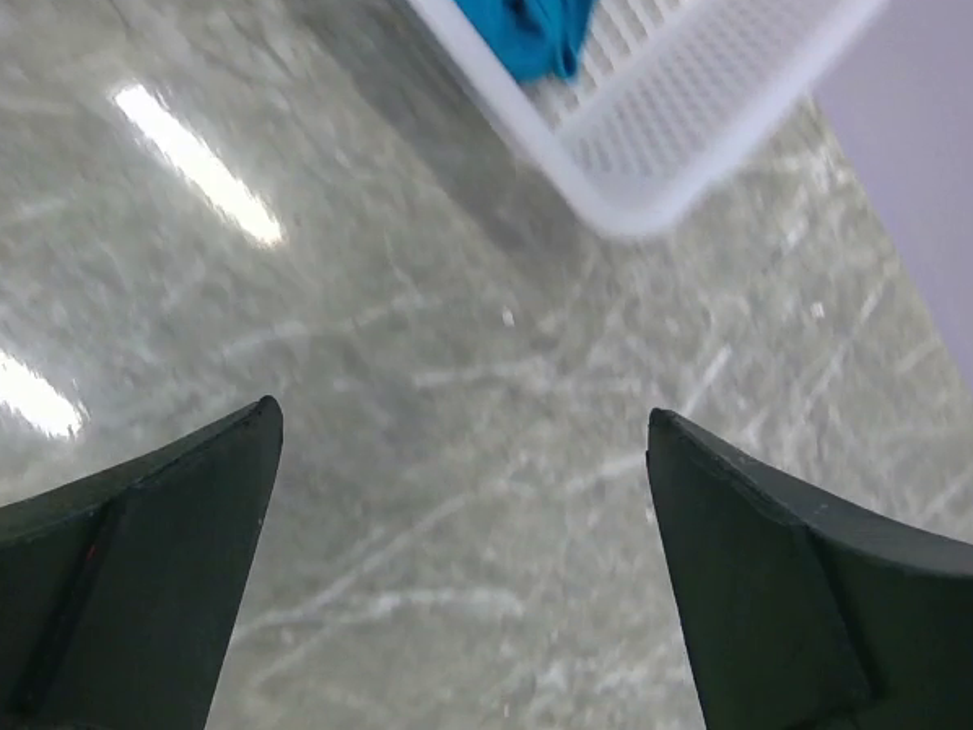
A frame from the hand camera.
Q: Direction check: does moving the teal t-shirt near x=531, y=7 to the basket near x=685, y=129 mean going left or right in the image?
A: Right
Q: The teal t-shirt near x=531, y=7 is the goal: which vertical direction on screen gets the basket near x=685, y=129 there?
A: Up
